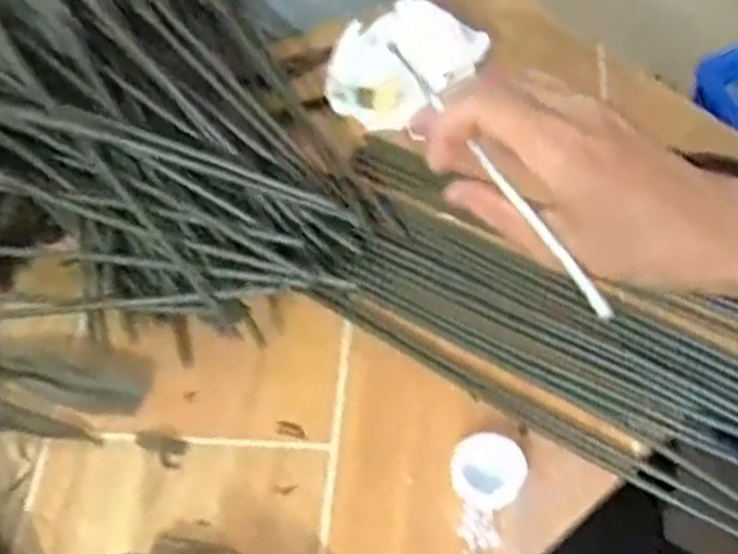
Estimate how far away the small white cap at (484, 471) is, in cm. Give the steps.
Endpoints: (489, 431), (489, 512)
Actual span ≈ 3.7 cm
Span in pixels = 512 - 431 = 81 px
Focal length ≈ 820 px
Distance from the camera = focal length * actual span / span in pixels = 820 * 3.7 / 81 = 37.5 cm
